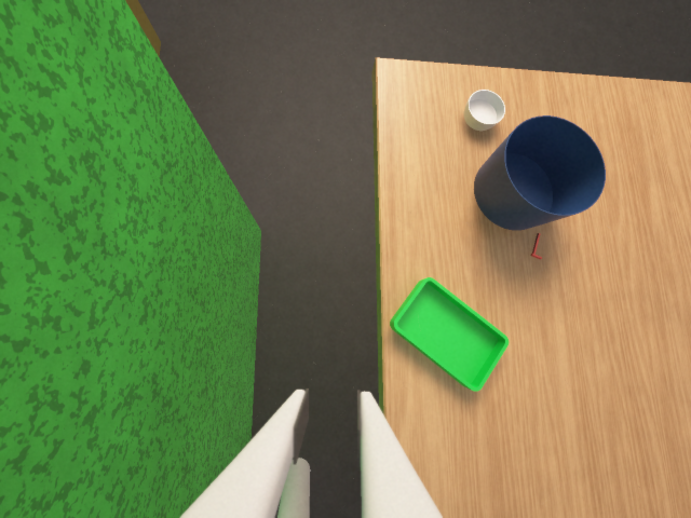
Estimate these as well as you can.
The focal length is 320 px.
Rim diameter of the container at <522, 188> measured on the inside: 11.4 centimeters
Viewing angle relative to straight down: 12 degrees
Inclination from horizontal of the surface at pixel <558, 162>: 85 degrees
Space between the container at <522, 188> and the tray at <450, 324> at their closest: 11.3 centimeters
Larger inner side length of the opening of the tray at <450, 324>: 11.2 centimeters
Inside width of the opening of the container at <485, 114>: 4.9 centimeters
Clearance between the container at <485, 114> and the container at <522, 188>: 3.5 centimeters
